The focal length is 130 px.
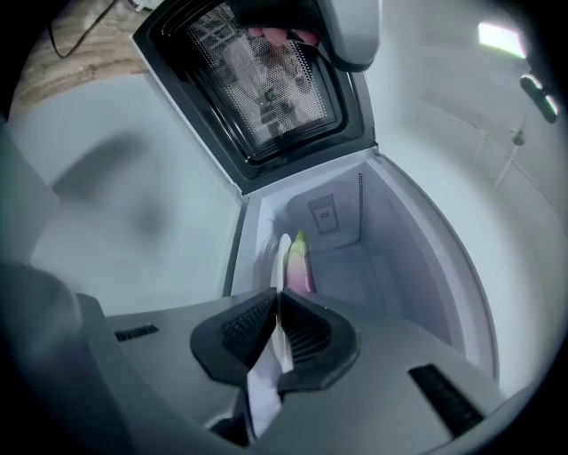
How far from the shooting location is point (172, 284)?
104mm

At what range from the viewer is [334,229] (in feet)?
1.159

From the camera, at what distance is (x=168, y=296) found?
0.314 ft

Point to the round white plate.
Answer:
[284, 256]

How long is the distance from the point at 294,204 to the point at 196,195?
0.563 feet

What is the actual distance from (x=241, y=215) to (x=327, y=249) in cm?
27.5

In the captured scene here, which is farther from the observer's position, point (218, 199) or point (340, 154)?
point (218, 199)

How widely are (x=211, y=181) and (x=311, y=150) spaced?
0.524 feet

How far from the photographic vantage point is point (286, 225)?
287 millimetres

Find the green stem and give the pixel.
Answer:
(301, 264)

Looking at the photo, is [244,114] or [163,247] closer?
[163,247]

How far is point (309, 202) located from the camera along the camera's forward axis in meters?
0.274

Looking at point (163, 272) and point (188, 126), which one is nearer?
point (163, 272)

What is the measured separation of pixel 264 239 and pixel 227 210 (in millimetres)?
81

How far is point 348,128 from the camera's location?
152 millimetres

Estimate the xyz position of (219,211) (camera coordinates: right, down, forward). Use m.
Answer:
(-0.097, -0.020, 0.197)

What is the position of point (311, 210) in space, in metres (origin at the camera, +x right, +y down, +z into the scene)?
(0.067, -0.031, 0.297)

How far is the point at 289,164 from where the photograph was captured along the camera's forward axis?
7.82 inches

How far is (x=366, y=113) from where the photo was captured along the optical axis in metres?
0.131
